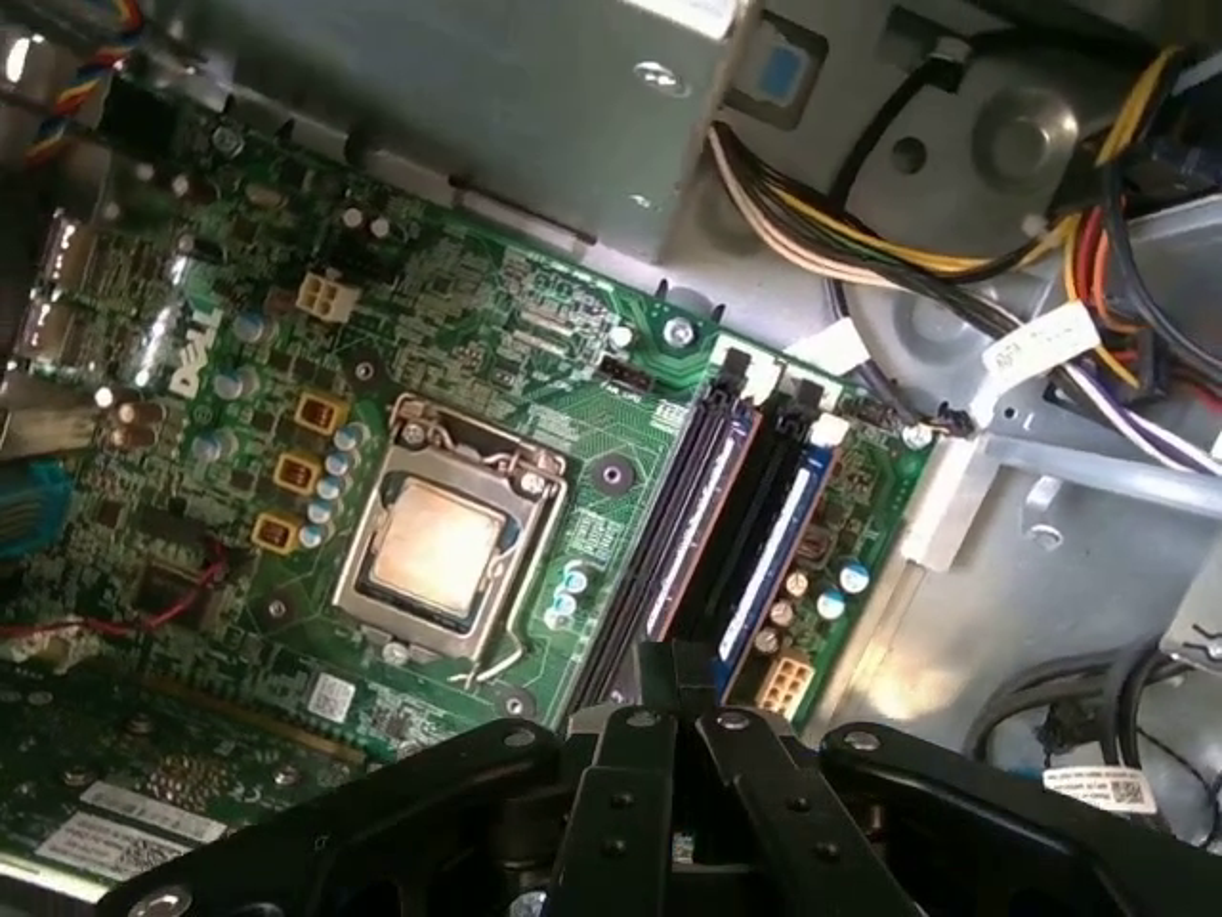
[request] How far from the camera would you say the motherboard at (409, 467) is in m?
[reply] 0.21
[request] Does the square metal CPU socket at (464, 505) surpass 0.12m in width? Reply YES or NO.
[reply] NO.
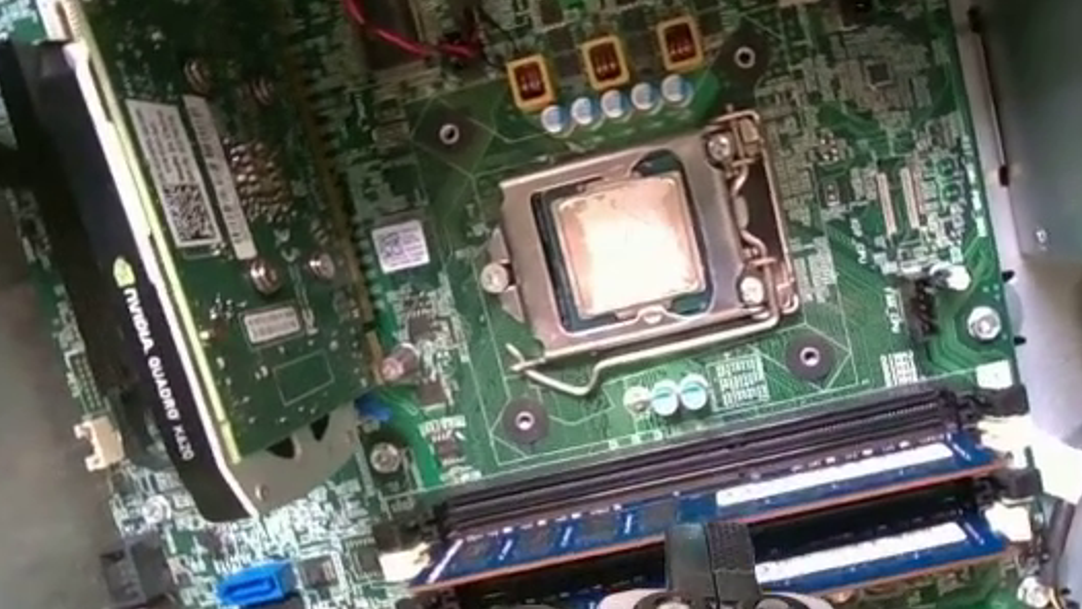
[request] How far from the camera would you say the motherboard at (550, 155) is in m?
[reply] 0.20
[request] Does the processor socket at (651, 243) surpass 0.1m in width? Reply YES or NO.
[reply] NO.
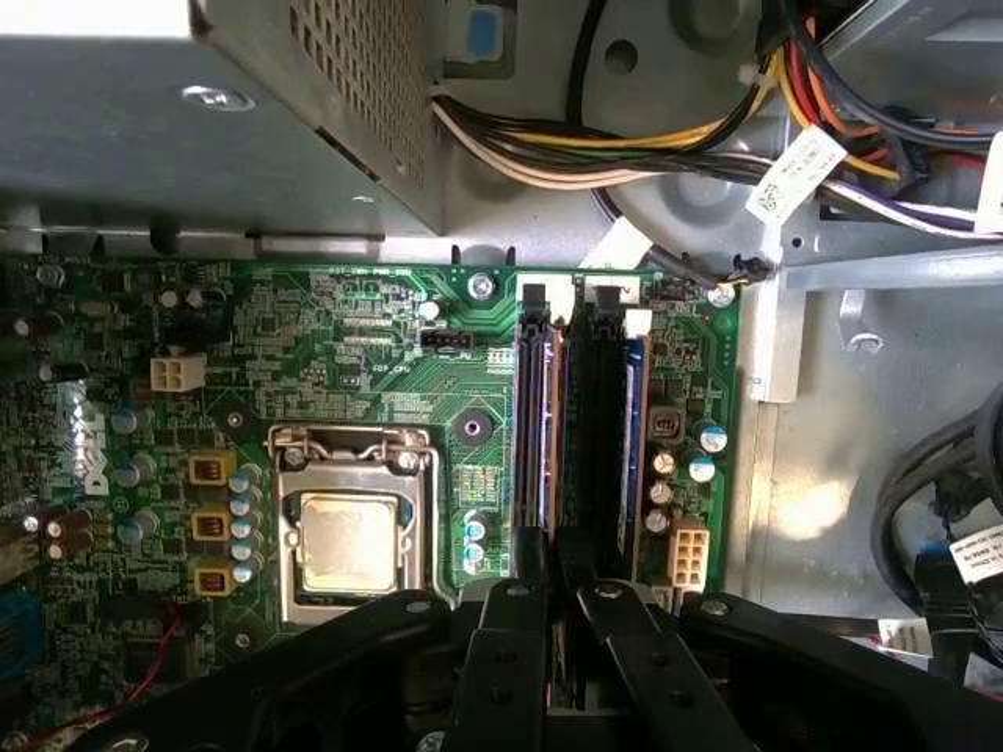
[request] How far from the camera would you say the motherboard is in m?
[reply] 0.19
